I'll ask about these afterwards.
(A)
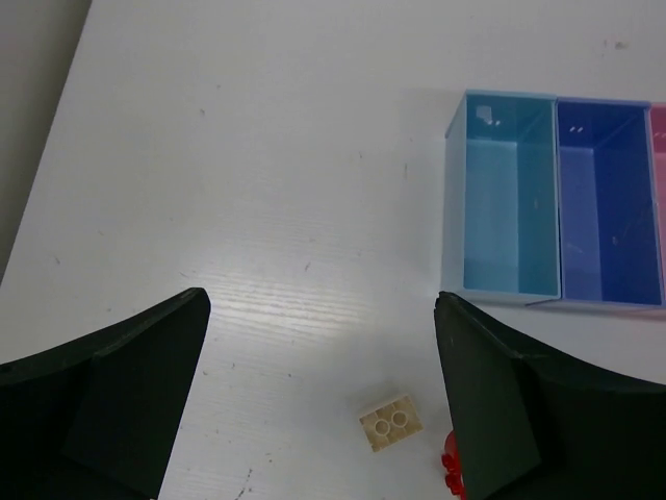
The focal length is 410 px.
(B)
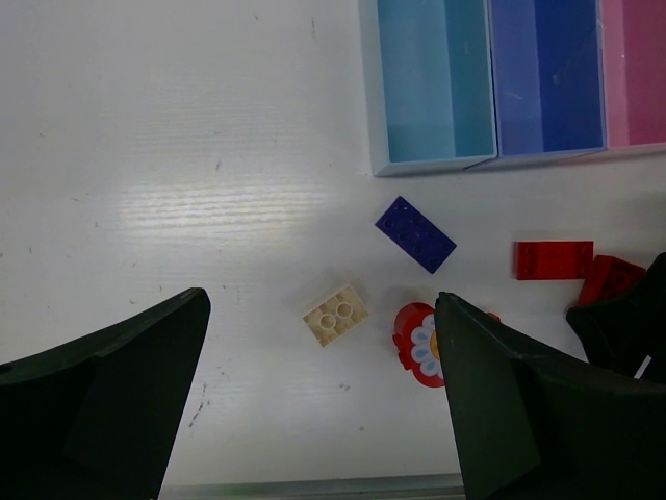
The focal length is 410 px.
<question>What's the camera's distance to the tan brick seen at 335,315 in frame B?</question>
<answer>32.2 cm.</answer>
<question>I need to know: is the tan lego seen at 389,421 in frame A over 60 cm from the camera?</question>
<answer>No.</answer>
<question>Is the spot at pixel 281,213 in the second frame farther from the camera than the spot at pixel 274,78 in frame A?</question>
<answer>No.</answer>
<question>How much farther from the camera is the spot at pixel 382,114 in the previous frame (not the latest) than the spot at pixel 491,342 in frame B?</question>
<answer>31.7 cm.</answer>
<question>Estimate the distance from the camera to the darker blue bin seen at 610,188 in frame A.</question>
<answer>36.5 cm.</answer>
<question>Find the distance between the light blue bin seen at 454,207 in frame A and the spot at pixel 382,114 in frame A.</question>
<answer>13.0 cm.</answer>
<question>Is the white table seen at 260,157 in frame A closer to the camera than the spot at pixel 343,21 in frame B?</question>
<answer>No.</answer>
